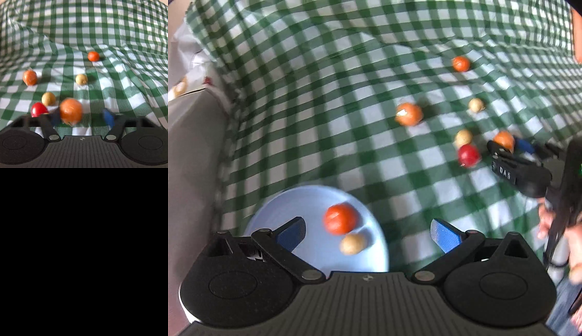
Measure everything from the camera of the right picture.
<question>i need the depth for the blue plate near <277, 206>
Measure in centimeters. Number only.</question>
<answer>24.1</answer>
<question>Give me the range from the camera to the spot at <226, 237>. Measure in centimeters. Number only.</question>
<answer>7.5</answer>
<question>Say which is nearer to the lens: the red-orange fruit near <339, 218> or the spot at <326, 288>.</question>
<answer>spot at <326, 288></answer>
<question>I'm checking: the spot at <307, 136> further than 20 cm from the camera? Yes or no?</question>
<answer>Yes</answer>
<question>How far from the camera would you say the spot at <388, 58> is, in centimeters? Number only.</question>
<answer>37.7</answer>
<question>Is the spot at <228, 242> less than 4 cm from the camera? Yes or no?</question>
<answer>No</answer>
